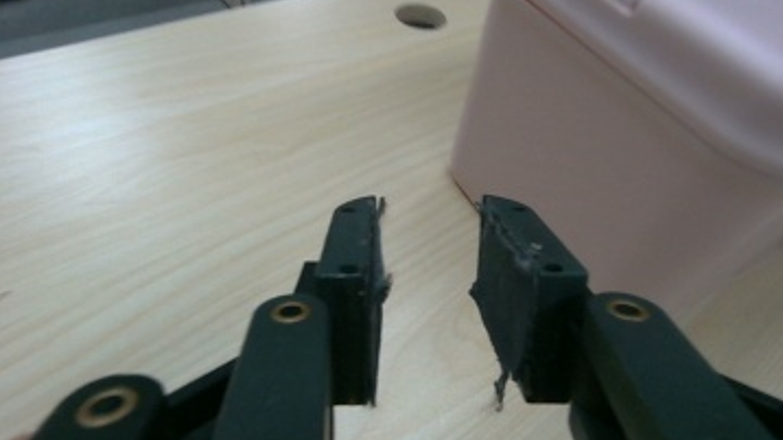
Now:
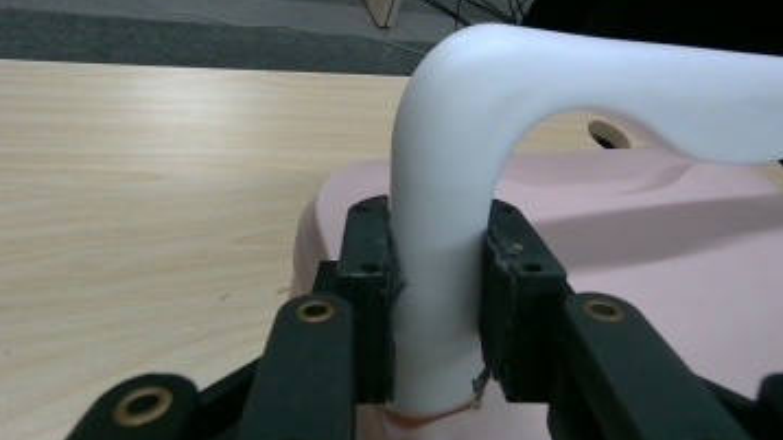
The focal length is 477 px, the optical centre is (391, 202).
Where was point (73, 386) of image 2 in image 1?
out of view
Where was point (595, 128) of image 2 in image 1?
[408, 13]
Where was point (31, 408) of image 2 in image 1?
out of view
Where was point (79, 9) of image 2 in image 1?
out of view
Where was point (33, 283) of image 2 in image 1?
out of view
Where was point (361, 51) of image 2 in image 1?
hidden
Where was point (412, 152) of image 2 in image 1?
moved
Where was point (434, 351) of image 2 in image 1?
out of view
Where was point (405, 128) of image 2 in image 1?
moved
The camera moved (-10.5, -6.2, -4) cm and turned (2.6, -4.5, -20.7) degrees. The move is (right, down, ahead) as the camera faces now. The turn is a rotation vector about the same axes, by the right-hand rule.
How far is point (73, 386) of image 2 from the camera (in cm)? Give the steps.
Match in image 1: out of view, so can't triangulate
Depth by eye ≈ 21.6 cm
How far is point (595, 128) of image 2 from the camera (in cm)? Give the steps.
Match in image 1: (408, 13)
Lens distortion: small
With the camera's turn undone = (408, 13) rotated by (-2.6, 4.5, 20.7) degrees = (506, 60)
Disparity in x = 506 − 595 = -89 px
Pixels from centre = 506 − 391 = 115 px
Depth = (focal length × move right − pixels from centre × move ahead) ÷ disparity = (477 × (-10.5) − 115 × (-4)) ÷ (-89) = (-5008.5 − (-460)) ÷ (-89) = -4548.5 ÷ (-89) = 51.1 cm
